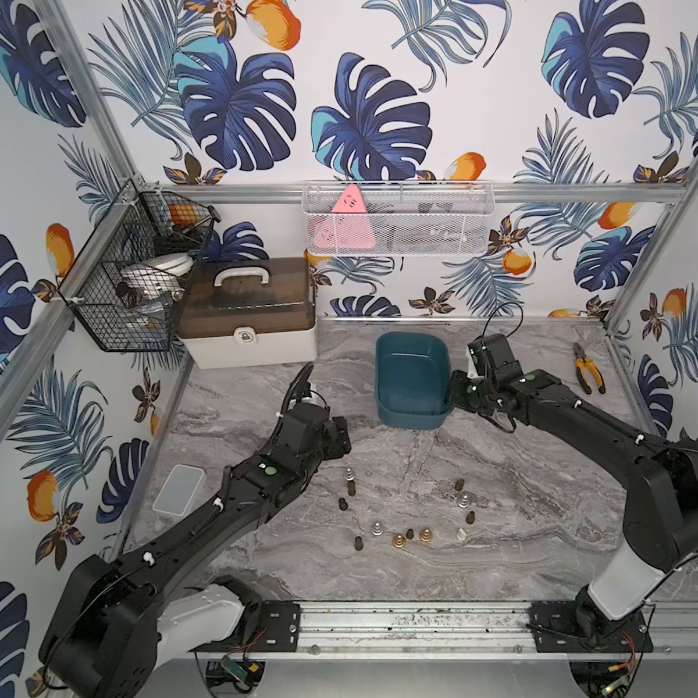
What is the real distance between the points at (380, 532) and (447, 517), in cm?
14.2
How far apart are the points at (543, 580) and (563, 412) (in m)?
0.414
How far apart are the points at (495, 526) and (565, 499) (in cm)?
16.4
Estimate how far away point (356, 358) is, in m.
1.160
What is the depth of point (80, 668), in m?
0.409
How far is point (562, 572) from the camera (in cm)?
82.1
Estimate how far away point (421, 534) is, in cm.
85.4
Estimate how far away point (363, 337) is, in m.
1.204
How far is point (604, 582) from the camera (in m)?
0.630
